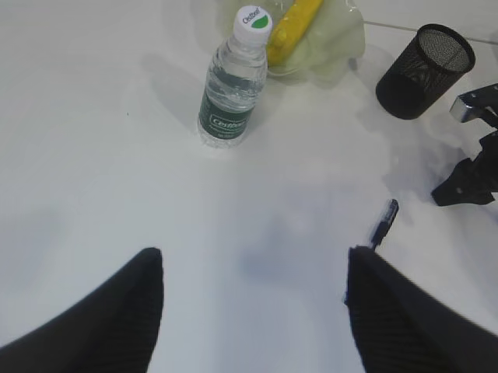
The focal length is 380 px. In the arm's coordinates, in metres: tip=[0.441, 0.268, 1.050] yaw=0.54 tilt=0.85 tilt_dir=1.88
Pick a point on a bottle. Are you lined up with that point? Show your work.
Bottle: at (232, 81)
Spot straight below the gripper: (176, 332)
Error right in the picture ≈ 0.023 m
Error up in the picture ≈ 0.215 m
Picture right, in the arm's axes = (cos(yaw), sin(yaw)) = (cos(0.54), sin(0.54)) = (0.858, 0.514)
Picture up, in the arm's axes = (-sin(yaw), cos(yaw)) = (-0.514, 0.858)
Move = error right × picture right + error up × picture up = 0.023 × (0.858, 0.514) + 0.215 × (-0.514, 0.858) = (-0.091, 0.196) m
Goal = tip + move = (0.441, 0.268) + (-0.091, 0.196) = (0.350, 0.464) m
Length of the move = √((-0.091)² + 0.196²) = 0.216 m
Lined up (within 0.02 m)? 0.216 ≥ 0.02, so no
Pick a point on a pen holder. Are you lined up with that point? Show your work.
Pen holder: at (425, 69)
Spot straight below the gripper: (176, 332)
Error right in the picture ≈ 0.271 m
Error up in the picture ≈ 0.305 m
Picture right, in the arm's axes = (cos(yaw), sin(yaw)) = (cos(0.54), sin(0.54)) = (0.858, 0.514)
Picture up, in the arm's axes = (-sin(yaw), cos(yaw)) = (-0.514, 0.858)
Move = error right × picture right + error up × picture up = 0.271 × (0.858, 0.514) + 0.305 × (-0.514, 0.858) = (0.076, 0.401) m
Goal = tip + move = (0.441, 0.268) + (0.076, 0.401) = (0.517, 0.669) m
Length of the move = √(0.076² + 0.401²) = 0.408 m
Lined up (within 0.02 m)? 0.408 ≥ 0.02, so no
